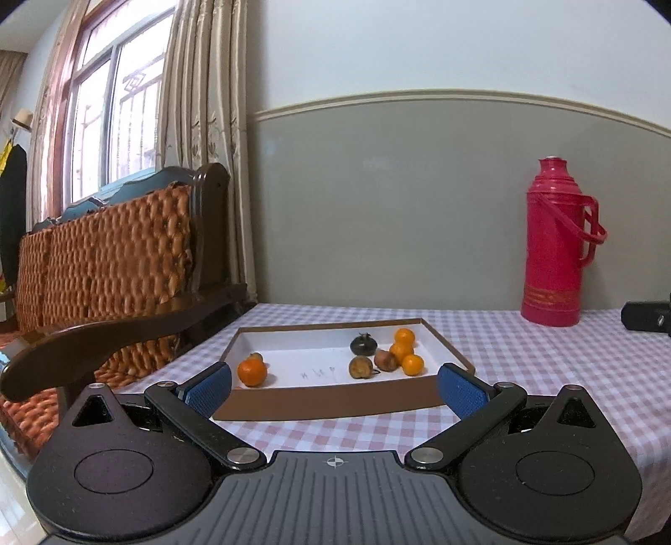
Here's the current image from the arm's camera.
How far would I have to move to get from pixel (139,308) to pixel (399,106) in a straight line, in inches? about 33.6 inches
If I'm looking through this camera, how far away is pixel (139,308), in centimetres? about 71.9 centimetres
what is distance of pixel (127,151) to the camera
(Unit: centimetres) about 112.4 centimetres
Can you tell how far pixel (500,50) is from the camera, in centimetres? about 57.1 centimetres
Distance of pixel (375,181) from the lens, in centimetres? about 74.6 centimetres
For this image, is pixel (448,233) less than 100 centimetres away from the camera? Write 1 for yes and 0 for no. 1
